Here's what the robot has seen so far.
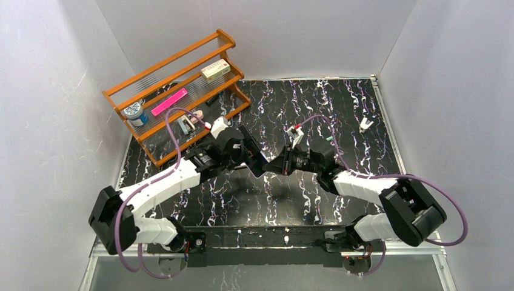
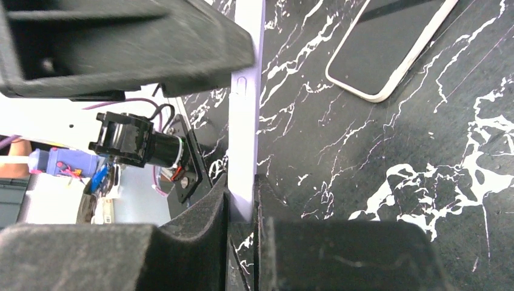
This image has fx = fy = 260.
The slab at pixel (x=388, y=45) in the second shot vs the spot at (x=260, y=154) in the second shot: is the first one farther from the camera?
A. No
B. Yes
A. No
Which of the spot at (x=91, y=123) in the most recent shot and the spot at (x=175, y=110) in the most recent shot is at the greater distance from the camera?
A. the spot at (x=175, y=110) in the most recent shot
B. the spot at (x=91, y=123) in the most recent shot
A. the spot at (x=175, y=110) in the most recent shot
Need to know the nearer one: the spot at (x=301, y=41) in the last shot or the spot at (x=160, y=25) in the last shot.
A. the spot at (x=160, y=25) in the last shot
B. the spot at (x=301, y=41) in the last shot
A. the spot at (x=160, y=25) in the last shot
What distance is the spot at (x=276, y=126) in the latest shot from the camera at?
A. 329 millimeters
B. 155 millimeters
A. 329 millimeters
